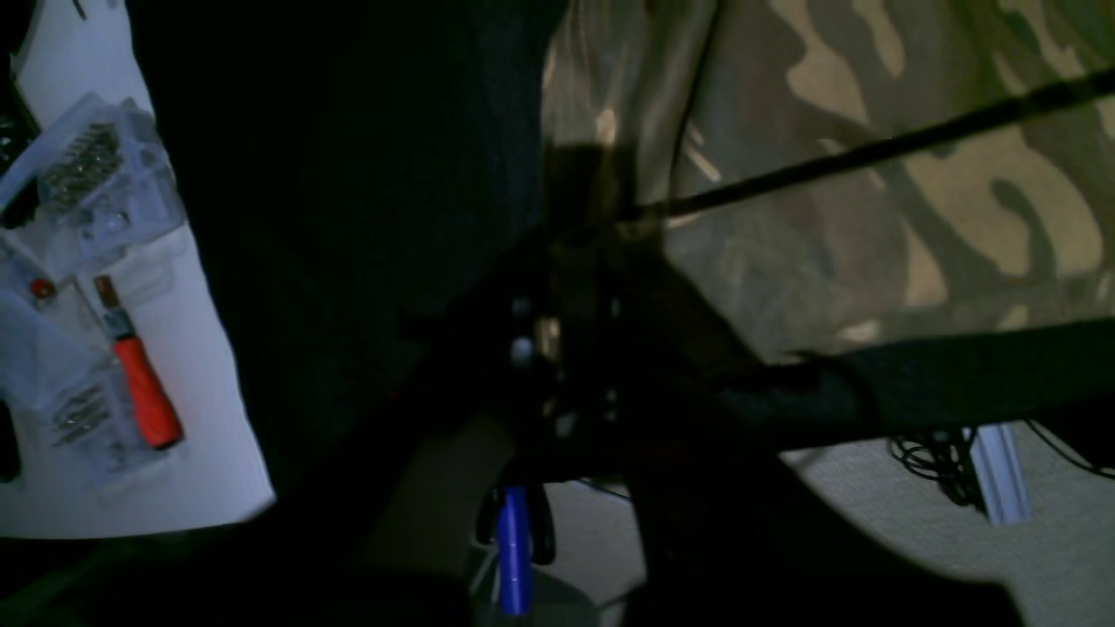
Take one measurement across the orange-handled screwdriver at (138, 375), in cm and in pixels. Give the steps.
True size ≈ 14.5 cm
Edge pixels: (97, 276), (168, 447)
Size in pixels = √((168 - 97)² + (447 - 276)²) = 185 px
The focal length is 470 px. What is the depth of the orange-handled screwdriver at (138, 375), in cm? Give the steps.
Depth = focal length × true size / size in pixels = 470 × 14.5 / 185 = 36.8 cm
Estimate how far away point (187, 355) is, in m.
0.333
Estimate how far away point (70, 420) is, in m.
0.420
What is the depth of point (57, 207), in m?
0.349
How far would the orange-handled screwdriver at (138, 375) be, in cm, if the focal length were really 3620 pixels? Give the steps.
Depth = focal length × true size / size in pixels = 3620 × 14.5 / 185 = 283.7 cm
